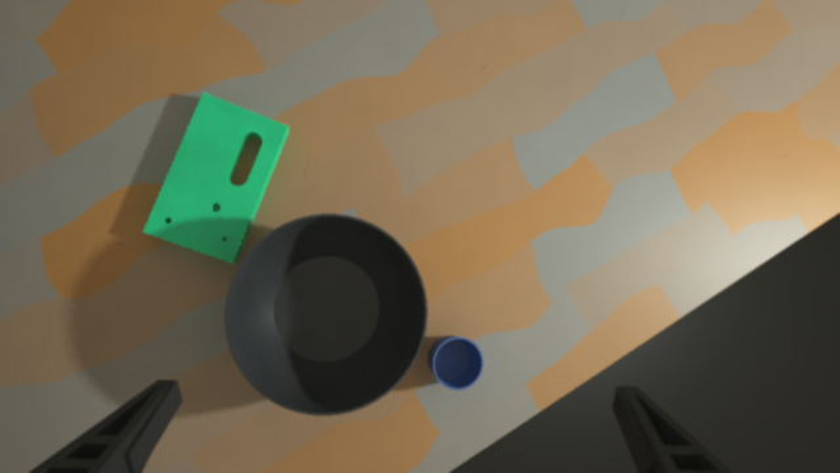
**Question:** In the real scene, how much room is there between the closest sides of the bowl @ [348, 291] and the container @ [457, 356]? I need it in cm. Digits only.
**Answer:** 2.8

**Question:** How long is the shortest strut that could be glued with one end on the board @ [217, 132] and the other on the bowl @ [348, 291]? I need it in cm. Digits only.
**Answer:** 2.4

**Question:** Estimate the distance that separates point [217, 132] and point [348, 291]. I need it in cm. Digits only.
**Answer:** 17.8

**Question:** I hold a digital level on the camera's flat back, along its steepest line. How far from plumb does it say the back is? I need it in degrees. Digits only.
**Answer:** 78

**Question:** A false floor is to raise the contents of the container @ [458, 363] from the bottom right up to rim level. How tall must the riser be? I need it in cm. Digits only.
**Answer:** 3.0

